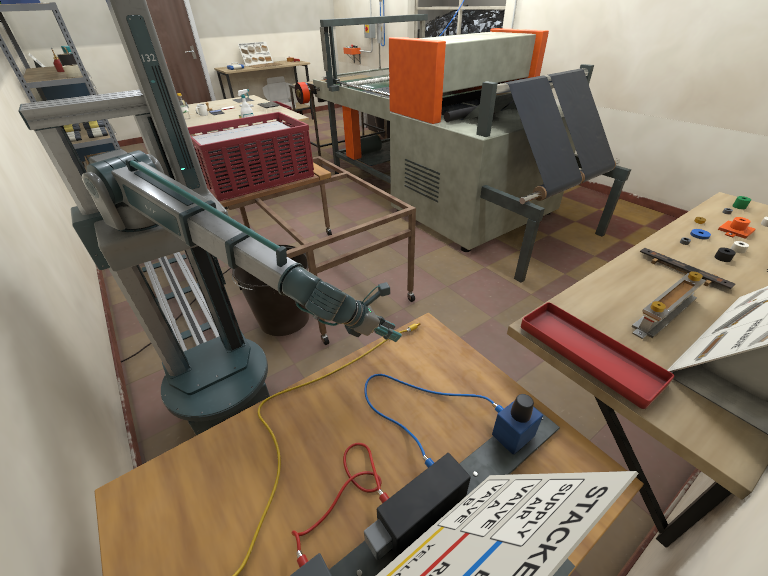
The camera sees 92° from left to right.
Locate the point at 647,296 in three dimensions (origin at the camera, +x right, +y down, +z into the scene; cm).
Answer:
(71.6, 2.3, 101.4)

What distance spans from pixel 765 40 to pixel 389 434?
3.446 meters

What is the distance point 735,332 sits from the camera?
777 mm

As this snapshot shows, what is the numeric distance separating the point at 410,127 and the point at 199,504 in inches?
102.67

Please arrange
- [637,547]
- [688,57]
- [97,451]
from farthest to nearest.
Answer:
[688,57] → [637,547] → [97,451]

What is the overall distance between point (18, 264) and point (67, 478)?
0.772 meters

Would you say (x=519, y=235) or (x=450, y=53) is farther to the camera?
(x=519, y=235)

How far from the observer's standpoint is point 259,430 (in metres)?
0.856

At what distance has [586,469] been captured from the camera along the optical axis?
768 millimetres

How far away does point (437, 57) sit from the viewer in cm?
229.0

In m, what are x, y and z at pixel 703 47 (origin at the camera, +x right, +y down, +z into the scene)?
(2.246, -1.691, 2.625)

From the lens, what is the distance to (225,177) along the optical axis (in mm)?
1983

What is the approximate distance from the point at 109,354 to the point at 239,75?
510.1cm

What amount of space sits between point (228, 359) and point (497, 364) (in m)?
1.308

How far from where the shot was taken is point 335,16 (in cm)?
588.6

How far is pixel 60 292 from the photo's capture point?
1563mm

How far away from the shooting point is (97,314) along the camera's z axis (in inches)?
79.77

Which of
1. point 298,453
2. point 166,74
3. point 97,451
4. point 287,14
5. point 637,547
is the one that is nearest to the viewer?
point 298,453

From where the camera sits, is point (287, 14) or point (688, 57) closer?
point (688, 57)

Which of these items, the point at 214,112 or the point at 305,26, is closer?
the point at 214,112

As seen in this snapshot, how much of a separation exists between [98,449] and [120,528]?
2.197ft

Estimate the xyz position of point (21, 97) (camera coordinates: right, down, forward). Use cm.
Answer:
(-267.1, -140.4, 275.1)

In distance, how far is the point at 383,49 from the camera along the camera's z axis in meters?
5.278
